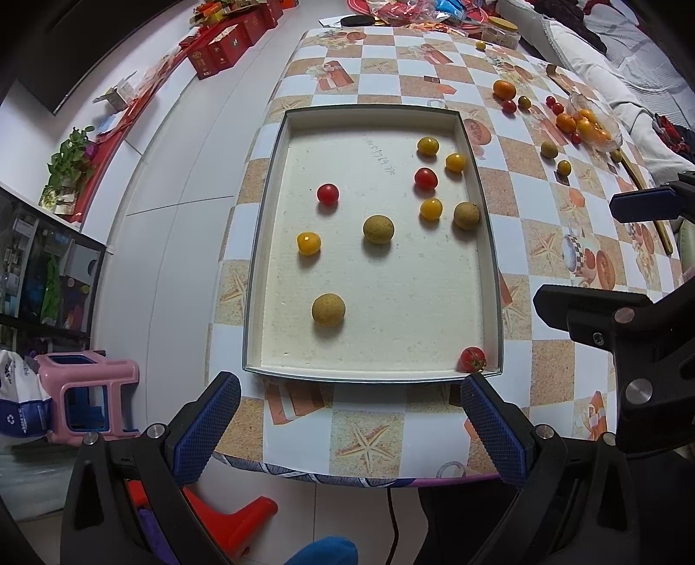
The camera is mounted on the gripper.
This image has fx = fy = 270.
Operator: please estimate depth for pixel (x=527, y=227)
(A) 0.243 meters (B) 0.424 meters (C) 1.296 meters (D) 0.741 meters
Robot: A
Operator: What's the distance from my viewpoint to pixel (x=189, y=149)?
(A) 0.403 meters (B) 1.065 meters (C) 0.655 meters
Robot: B
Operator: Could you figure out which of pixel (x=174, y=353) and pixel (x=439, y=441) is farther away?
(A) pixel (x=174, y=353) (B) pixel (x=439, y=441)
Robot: A
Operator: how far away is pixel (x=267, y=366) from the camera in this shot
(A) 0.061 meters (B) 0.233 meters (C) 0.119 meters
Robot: B
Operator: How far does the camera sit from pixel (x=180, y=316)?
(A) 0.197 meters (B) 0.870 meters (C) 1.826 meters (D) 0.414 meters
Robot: B
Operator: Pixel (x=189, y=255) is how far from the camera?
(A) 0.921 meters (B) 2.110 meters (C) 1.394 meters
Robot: A
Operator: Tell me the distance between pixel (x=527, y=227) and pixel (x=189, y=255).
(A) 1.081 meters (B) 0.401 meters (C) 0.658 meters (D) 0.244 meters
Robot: A
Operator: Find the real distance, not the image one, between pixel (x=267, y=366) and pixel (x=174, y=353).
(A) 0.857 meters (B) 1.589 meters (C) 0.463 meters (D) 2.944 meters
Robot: A
